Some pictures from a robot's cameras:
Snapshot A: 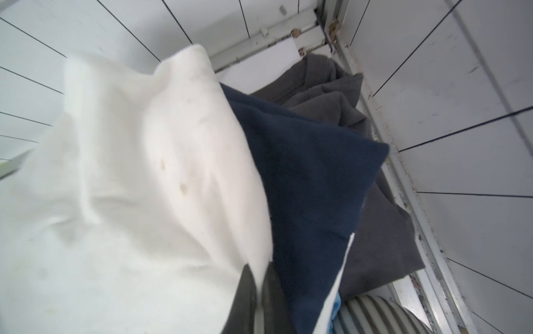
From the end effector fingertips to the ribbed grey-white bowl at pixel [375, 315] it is 14.6 cm.
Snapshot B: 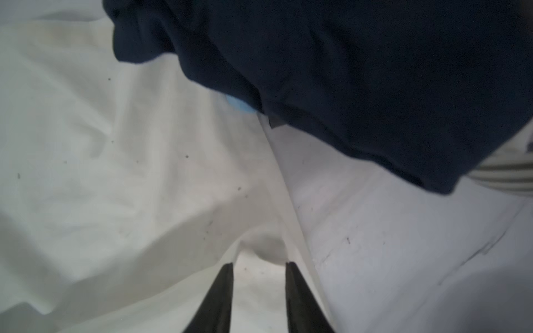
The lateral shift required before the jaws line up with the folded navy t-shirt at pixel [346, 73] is 4.2 cm to the right.
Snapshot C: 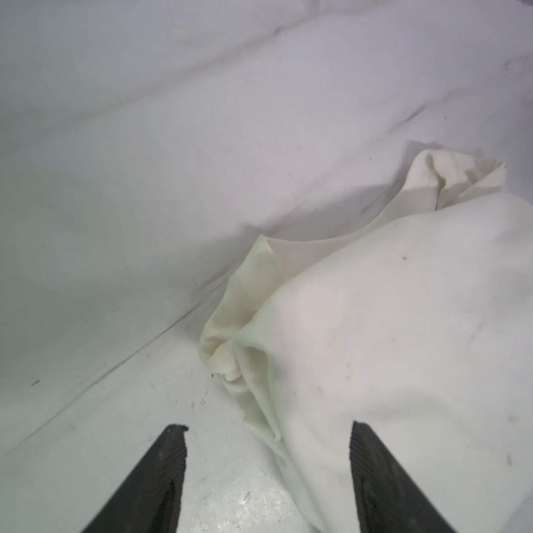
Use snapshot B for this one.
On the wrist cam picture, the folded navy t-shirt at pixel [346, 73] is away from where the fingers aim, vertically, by 8.4 cm up.
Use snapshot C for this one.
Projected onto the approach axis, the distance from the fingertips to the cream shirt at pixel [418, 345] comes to 7.9 cm.
